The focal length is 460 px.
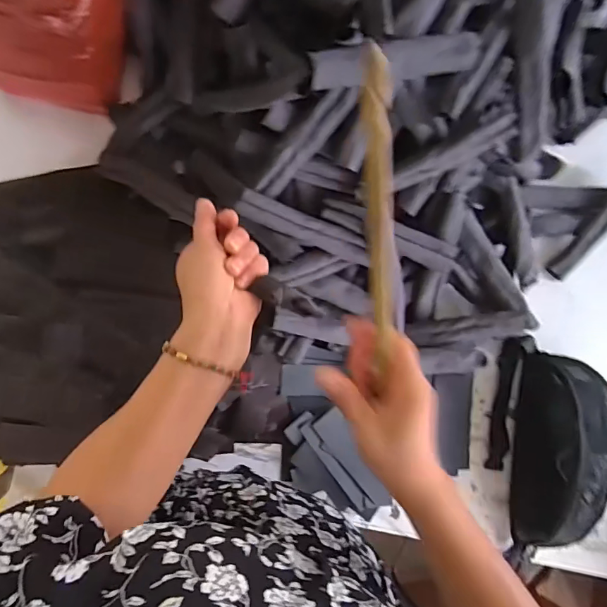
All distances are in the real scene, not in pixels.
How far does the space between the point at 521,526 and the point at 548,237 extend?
0.446 metres

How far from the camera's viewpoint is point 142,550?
258 millimetres

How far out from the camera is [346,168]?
0.574m

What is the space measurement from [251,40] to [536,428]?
643 mm

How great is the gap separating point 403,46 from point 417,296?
305 millimetres

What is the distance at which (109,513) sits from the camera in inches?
12.49

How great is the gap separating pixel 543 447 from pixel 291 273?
17.70 inches

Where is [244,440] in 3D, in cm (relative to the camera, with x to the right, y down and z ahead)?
(-8.7, 19.9, 63.0)

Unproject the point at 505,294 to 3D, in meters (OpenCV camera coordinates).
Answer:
(0.268, -0.006, 0.675)

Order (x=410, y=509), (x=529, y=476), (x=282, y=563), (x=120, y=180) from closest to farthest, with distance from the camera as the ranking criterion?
1. (x=282, y=563)
2. (x=410, y=509)
3. (x=120, y=180)
4. (x=529, y=476)

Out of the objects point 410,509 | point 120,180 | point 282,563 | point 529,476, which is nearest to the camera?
point 282,563

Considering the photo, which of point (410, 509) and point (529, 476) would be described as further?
point (529, 476)

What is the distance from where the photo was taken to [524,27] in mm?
593

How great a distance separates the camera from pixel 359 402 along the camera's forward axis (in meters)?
0.348

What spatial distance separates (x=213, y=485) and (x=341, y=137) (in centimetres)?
41.6

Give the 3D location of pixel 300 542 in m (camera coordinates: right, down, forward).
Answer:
(-0.003, 0.205, 0.370)

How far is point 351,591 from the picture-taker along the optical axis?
0.279 meters

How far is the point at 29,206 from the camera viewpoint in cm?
59.1

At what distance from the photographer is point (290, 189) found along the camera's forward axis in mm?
608

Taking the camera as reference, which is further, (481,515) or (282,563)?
(481,515)

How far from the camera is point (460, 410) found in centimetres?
71.4

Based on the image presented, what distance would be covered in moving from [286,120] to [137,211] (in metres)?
0.229
